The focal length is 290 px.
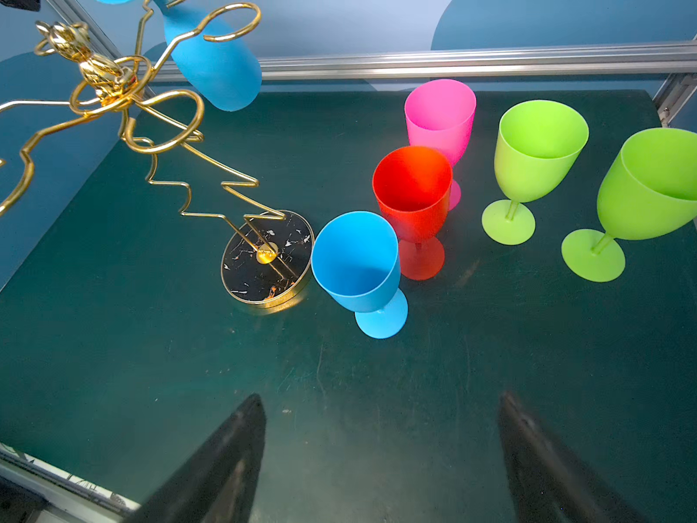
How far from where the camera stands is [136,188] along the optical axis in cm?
65.8

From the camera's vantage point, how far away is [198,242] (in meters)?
0.551

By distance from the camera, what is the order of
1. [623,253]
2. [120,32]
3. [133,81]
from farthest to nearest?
[120,32] → [623,253] → [133,81]

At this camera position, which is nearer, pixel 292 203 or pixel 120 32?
pixel 292 203

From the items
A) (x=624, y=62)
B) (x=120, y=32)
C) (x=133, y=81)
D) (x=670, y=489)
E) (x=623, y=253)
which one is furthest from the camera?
(x=120, y=32)

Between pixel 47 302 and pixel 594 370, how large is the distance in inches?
33.54

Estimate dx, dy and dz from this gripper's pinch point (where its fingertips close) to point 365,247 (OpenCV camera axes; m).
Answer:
(0.013, -0.060, 0.228)

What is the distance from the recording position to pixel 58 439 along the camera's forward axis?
462 millimetres

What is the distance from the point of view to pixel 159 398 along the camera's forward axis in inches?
17.58

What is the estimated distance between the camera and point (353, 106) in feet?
1.995

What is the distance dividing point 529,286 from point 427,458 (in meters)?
0.235

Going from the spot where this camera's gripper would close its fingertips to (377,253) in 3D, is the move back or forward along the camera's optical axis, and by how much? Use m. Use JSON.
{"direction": "forward", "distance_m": 0.235}

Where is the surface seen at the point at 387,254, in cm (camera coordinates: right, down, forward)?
(4.5, -0.9, 32.3)

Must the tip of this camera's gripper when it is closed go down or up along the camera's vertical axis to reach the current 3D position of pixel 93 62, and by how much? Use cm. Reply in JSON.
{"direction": "up", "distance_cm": 18.2}

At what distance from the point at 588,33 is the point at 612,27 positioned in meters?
0.034

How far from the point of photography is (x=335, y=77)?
0.577 metres

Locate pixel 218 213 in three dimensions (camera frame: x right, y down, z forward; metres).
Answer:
(-0.239, -0.087, 0.569)

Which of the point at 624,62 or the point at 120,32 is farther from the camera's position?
the point at 120,32

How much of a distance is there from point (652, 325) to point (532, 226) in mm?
171

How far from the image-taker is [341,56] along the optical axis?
1.826 ft

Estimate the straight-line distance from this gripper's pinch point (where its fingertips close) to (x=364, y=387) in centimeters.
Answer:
30.2

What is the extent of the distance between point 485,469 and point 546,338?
156mm

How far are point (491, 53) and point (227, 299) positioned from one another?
586mm

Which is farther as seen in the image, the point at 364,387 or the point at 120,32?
the point at 120,32

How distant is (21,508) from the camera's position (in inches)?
16.54

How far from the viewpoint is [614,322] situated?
33.4 centimetres

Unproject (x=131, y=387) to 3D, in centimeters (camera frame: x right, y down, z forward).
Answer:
(-30.6, 16.7, 46.5)
